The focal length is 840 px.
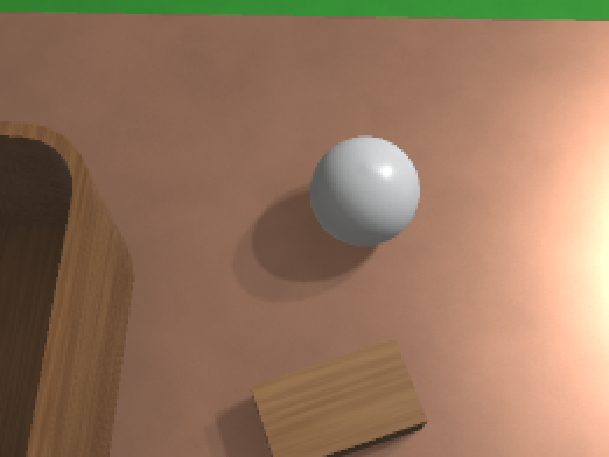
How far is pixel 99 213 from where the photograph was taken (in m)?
0.309

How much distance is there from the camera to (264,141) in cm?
40.3

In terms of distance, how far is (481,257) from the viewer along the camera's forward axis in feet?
1.247

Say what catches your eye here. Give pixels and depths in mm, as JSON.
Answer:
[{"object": "block", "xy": [337, 406], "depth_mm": 333}, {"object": "ball", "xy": [365, 192], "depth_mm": 343}]

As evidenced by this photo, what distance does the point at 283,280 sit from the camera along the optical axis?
1.229 feet

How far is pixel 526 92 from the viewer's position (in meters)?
0.415
